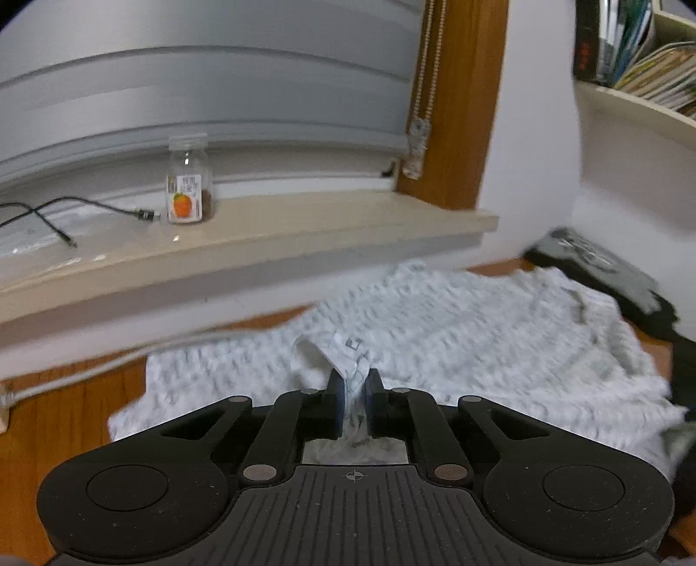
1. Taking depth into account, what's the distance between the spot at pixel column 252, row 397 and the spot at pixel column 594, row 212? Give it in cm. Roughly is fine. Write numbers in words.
Ninety-nine centimetres
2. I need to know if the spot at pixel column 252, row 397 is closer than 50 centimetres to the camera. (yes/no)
Yes
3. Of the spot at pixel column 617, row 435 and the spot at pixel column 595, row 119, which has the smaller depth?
The spot at pixel column 617, row 435
